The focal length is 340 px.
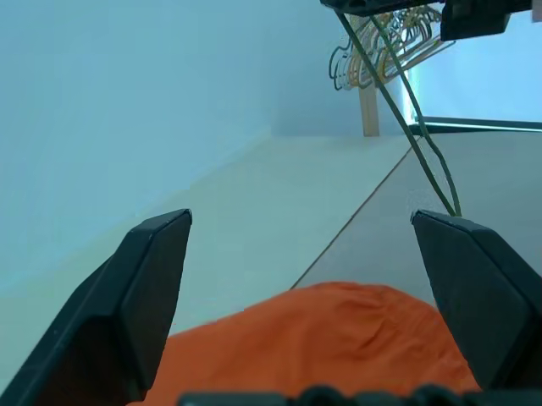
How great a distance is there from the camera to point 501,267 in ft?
0.219

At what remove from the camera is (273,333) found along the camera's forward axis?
27.9cm

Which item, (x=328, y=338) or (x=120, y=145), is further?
(x=120, y=145)

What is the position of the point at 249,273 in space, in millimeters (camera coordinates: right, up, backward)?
(-25, -85, -406)

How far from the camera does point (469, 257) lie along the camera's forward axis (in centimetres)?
7.6

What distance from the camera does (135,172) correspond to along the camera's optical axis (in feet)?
1.985

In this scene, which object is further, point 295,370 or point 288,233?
point 288,233

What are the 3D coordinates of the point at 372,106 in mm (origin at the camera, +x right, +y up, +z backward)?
(219, 208, -717)

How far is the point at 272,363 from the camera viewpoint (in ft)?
0.882

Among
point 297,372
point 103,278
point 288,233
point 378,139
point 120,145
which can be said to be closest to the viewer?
point 103,278

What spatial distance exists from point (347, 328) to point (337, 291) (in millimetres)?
34

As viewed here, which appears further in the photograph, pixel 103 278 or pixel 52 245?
pixel 52 245

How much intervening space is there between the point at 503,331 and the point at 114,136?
2.007ft

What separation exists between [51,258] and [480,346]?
1.957ft

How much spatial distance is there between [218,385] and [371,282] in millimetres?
178

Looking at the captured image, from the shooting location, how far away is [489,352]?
2.73 inches

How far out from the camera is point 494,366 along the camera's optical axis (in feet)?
0.225

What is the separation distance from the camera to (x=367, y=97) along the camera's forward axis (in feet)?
2.273

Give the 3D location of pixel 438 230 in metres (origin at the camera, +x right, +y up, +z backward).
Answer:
(0.046, -0.007, -0.090)

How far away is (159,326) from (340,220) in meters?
0.404

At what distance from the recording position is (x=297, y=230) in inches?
18.29

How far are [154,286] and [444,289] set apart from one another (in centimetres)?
7.3

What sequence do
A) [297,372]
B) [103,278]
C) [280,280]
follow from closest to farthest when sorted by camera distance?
[103,278] < [297,372] < [280,280]
